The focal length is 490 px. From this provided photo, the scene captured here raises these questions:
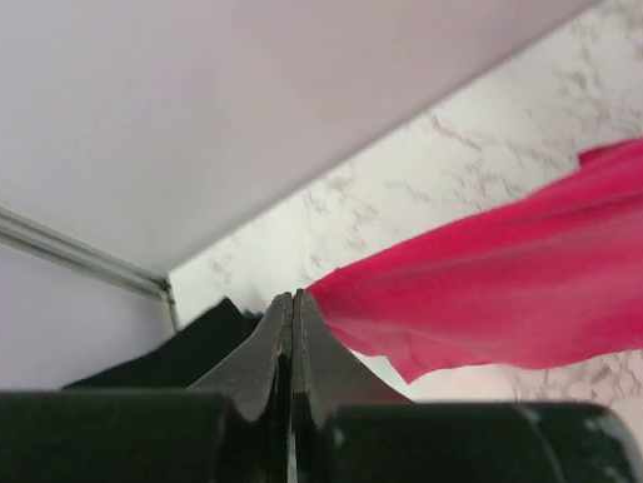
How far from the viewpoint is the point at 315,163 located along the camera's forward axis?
2.381 feet

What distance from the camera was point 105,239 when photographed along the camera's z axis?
2.288 ft

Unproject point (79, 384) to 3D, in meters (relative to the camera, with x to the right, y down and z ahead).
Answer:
(-0.279, 0.165, 0.550)

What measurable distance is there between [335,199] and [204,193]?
0.190m

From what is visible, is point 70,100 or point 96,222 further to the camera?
point 96,222

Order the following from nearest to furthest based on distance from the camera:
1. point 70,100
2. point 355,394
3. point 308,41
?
point 355,394, point 70,100, point 308,41

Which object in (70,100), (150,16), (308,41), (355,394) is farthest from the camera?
(308,41)

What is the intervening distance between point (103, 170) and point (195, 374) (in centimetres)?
27.6

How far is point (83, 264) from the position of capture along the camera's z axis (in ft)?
2.253

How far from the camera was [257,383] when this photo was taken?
8.0cm

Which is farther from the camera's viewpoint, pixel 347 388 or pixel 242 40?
pixel 242 40

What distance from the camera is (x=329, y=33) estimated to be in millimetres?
551

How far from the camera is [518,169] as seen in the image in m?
0.624

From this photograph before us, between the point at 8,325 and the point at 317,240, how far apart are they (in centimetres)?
40.2

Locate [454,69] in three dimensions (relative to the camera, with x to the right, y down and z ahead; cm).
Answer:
(17.9, -23.2, 66.7)

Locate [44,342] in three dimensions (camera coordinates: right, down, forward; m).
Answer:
(-0.334, 0.121, 0.572)

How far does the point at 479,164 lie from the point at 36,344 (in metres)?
0.593

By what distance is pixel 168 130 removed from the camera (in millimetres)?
578

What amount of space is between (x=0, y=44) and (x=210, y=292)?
17.07 inches

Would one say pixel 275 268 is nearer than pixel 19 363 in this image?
No

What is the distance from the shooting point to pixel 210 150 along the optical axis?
0.630 m

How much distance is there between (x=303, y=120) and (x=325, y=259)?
0.632 feet

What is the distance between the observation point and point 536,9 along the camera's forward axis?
631 mm
